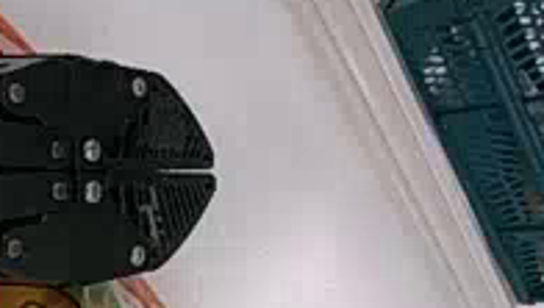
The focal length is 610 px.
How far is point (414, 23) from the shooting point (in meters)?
0.363

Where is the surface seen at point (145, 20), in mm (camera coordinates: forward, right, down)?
(269, -51, -56)

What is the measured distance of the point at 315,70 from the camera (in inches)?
13.36

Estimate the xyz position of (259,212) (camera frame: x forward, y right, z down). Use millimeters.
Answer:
(300, -5, 28)

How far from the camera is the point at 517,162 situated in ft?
1.293

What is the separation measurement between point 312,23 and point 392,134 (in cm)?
8.0

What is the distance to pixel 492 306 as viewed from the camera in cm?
39.5

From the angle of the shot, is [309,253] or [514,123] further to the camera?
[514,123]

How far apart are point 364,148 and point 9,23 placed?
198 mm

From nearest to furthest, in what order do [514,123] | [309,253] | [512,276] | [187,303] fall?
[187,303] → [309,253] → [514,123] → [512,276]

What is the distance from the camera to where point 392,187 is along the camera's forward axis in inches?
14.64

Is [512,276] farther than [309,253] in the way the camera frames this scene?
Yes

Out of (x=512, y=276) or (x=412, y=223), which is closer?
(x=412, y=223)

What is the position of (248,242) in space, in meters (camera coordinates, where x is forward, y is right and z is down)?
(0.292, -0.010, 0.042)

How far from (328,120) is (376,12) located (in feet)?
0.216

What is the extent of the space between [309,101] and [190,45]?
7.8 centimetres

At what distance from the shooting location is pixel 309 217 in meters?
0.323

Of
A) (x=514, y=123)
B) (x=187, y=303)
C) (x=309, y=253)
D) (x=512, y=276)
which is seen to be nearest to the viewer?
(x=187, y=303)

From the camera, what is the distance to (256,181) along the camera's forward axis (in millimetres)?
300

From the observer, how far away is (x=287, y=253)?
1.015 ft

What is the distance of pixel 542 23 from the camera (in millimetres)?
322

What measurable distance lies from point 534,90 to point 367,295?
0.529 feet

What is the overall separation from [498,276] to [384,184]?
10.3cm
